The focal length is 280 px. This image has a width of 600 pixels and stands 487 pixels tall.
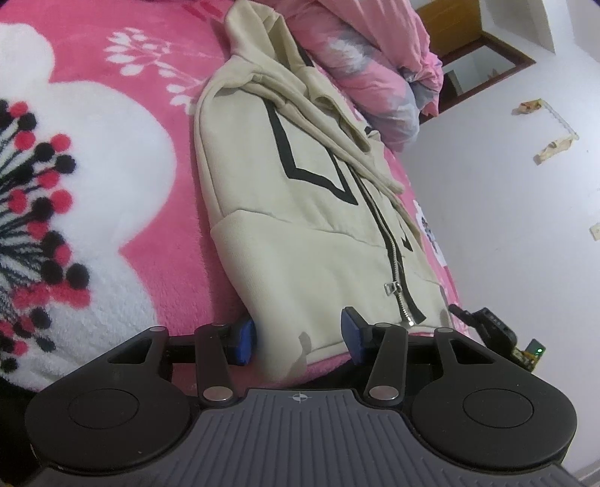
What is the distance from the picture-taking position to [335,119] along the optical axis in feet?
1.360

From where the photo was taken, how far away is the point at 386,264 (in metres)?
0.298

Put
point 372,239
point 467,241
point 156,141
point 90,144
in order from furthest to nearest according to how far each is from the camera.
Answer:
point 467,241 > point 372,239 > point 156,141 > point 90,144

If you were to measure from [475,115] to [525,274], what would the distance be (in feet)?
4.080

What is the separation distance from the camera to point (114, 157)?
0.108m

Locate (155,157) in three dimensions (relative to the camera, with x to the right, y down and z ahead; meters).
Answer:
(-0.076, -0.047, 0.129)

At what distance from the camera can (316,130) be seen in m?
0.314

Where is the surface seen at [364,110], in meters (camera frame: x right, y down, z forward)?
(0.204, -0.434, 0.806)

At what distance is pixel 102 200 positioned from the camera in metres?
0.098

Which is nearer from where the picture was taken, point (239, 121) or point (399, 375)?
point (399, 375)

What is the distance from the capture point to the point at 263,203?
17.2cm

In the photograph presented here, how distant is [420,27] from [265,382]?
0.907 meters

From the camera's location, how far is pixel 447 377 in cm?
6.2

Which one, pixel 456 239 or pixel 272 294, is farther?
pixel 456 239

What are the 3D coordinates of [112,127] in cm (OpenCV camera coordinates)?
(-9.6, -6.0, 11.0)

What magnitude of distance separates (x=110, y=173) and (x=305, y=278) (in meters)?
0.122

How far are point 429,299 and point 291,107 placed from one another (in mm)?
335

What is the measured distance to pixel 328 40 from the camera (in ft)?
1.839

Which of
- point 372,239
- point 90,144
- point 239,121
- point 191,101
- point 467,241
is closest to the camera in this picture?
point 90,144

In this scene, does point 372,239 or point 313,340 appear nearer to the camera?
point 313,340

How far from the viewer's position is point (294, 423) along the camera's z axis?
0.169ft

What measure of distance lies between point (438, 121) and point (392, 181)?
184.6cm

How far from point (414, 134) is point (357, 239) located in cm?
81.2
